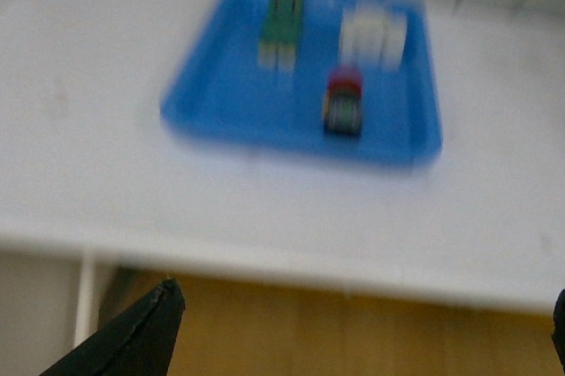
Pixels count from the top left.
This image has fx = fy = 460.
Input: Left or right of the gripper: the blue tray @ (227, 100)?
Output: Left, no doubt.
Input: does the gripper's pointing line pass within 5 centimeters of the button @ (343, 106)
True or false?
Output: false
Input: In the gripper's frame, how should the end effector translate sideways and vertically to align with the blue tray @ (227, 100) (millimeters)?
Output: The gripper should go 106 millimeters to the left and 93 millimeters down.
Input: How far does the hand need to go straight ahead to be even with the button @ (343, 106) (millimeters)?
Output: About 341 millimeters, forward only.
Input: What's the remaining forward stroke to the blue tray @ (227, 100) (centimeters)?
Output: 39.0 centimeters or so.
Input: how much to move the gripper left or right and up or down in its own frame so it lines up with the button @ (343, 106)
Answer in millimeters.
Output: To center the button @ (343, 106) on the tool axis, the gripper moves 15 millimeters to the right and 82 millimeters down.
